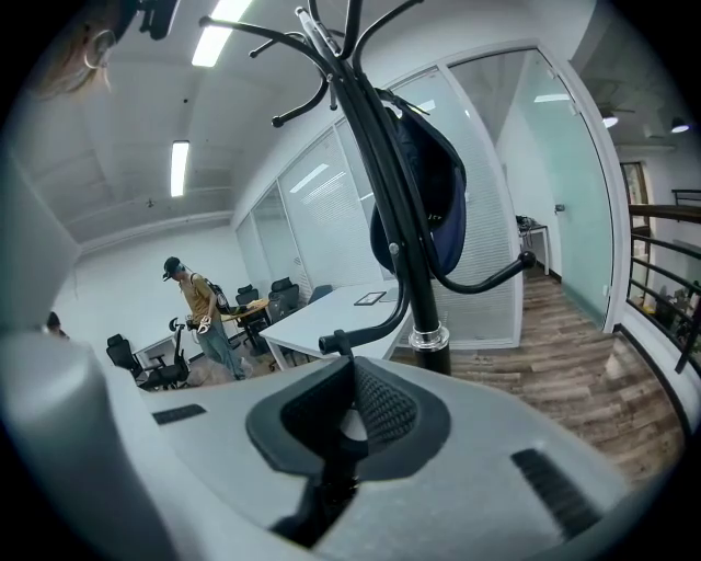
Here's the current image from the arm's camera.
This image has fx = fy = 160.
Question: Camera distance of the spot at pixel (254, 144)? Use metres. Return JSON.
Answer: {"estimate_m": 2.072}

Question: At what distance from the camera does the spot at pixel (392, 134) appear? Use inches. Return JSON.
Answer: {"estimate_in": 6.1}

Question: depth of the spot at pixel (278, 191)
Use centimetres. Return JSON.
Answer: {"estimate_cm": 207.2}

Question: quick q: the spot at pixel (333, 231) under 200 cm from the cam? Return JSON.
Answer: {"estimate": true}

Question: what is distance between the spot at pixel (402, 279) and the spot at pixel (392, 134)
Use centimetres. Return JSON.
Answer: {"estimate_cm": 17.3}

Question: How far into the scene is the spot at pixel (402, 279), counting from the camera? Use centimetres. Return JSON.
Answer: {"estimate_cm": 17.7}

